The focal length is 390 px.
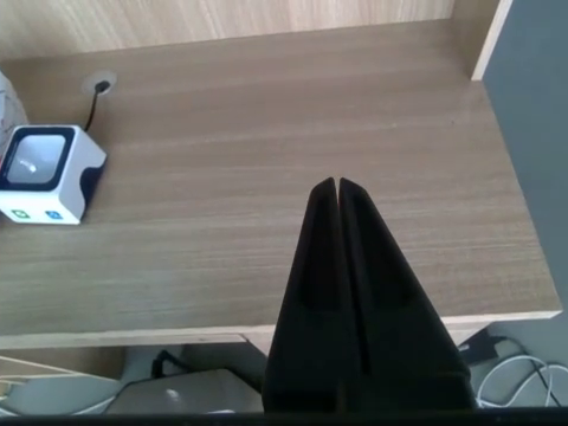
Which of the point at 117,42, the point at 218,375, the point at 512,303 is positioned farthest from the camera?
the point at 218,375

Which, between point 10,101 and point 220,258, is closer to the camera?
point 220,258

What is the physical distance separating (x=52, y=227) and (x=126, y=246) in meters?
0.105

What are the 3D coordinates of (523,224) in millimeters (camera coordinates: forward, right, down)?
(423, 272, 13)

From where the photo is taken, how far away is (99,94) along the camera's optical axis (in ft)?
1.946

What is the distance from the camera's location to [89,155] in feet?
1.658

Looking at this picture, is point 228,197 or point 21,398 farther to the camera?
point 21,398

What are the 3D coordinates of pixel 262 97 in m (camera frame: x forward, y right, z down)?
(0.552, -0.031, -0.165)

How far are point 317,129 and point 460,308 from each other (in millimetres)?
280

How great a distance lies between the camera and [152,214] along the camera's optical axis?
47.7 cm

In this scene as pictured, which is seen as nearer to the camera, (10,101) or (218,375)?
(10,101)

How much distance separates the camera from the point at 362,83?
54.4cm

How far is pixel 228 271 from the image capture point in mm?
430

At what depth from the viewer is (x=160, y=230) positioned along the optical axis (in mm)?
465

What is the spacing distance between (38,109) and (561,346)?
122.2 centimetres

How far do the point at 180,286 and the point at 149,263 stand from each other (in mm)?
49

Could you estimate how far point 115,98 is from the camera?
58.5 centimetres

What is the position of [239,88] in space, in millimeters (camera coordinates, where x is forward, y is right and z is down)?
(566, -65, -183)

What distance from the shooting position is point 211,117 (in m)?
0.543

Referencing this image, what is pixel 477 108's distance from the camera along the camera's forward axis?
0.506 meters

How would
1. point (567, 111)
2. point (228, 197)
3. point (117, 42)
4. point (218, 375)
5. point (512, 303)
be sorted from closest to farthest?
point (512, 303) < point (228, 197) < point (117, 42) < point (218, 375) < point (567, 111)

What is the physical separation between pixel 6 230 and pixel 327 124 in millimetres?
427

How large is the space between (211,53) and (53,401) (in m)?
0.999
